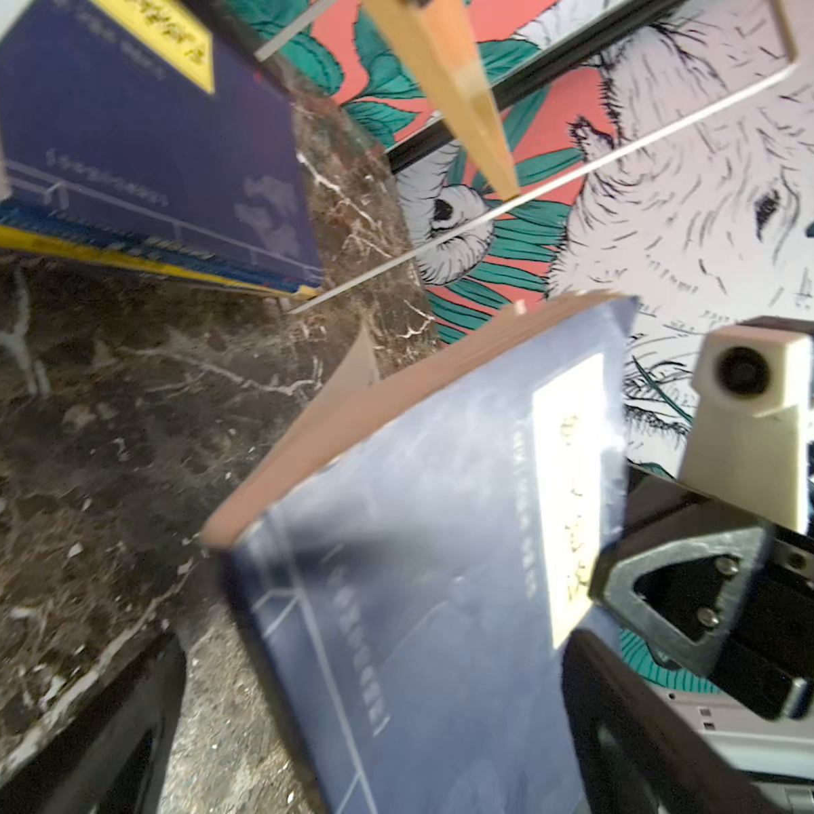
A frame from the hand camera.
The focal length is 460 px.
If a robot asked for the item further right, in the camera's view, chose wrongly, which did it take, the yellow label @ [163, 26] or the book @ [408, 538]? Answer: The yellow label.
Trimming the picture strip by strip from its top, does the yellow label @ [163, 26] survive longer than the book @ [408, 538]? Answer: No.
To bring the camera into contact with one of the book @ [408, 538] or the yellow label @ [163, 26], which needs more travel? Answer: The yellow label.
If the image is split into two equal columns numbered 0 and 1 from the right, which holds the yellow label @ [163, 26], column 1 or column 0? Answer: Column 1.
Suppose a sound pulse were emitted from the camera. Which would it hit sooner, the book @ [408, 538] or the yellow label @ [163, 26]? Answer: The book.
